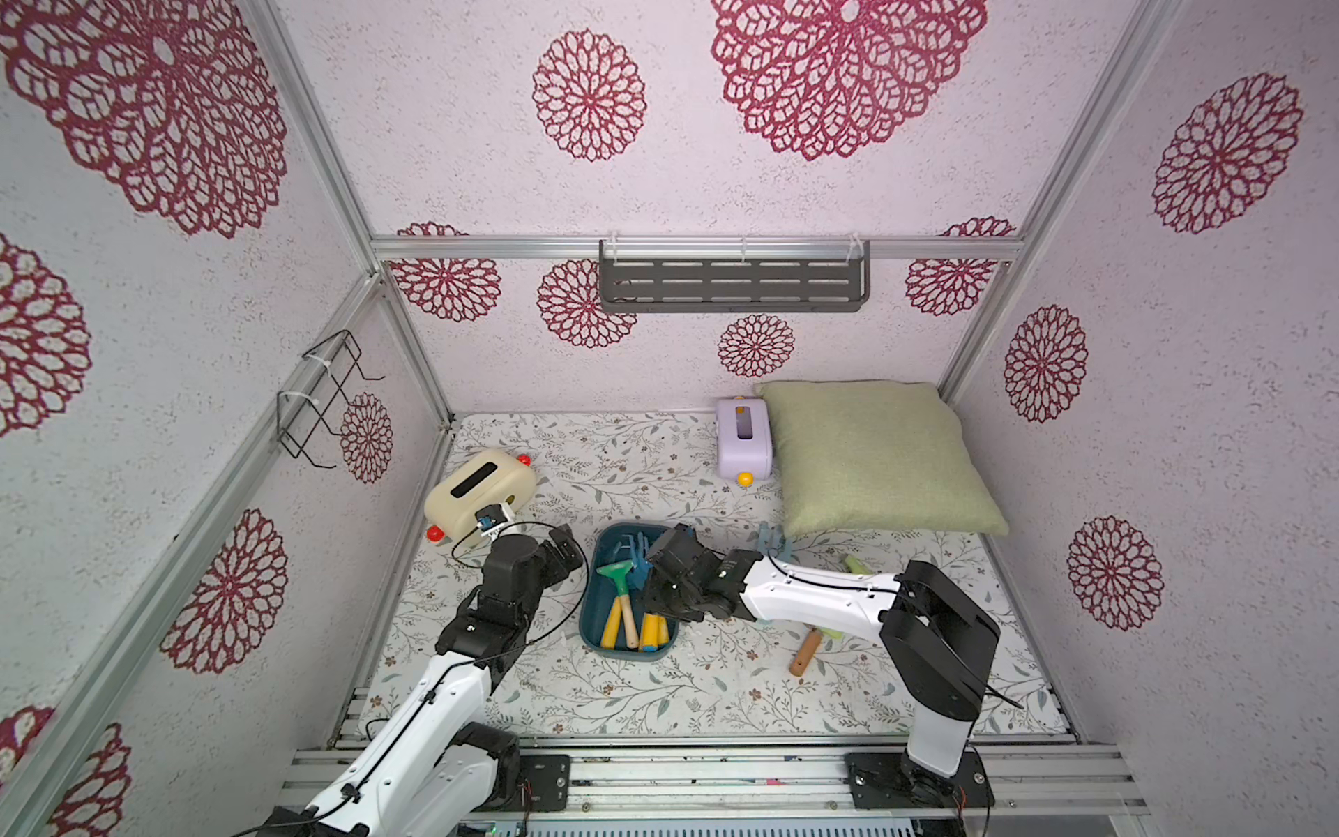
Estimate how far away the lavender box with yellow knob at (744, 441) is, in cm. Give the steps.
Actual span ≈ 11.8 cm
Opposite edges: (715, 441), (773, 441)
Apparent span = 773 - 715 = 58 px
Focal length ≈ 520 px
Depth = focal length * actual span / apparent span = 520 * 11.8 / 58 = 105.8 cm
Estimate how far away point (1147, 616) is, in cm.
73.6
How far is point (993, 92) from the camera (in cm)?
78.7
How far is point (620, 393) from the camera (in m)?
1.244
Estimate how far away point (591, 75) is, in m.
0.764
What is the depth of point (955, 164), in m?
0.870
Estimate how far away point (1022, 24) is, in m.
0.723
